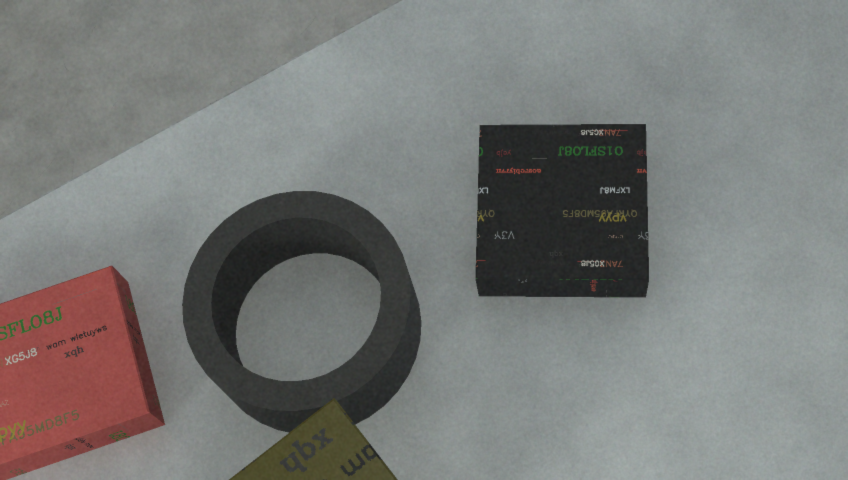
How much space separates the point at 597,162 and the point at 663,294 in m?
0.07

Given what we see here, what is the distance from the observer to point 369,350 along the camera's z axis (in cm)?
58.0

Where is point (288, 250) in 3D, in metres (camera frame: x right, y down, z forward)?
(-0.065, 0.005, 0.640)

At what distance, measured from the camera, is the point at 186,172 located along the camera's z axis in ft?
2.21

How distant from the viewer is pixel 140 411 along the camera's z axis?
603 mm

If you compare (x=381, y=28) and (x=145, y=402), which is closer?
(x=145, y=402)

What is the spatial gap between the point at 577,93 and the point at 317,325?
0.567ft

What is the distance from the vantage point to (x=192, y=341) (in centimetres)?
59.0

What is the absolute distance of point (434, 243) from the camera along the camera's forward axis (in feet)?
2.12

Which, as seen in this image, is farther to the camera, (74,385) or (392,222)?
(392,222)

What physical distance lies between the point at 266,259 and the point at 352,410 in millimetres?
89

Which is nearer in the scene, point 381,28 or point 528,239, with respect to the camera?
point 528,239

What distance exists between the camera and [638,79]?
0.67 meters

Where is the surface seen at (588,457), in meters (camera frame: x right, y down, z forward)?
(0.074, 0.098, 0.603)

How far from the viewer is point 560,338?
0.62 m

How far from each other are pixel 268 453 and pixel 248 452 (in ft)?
0.61

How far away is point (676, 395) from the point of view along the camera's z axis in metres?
0.61
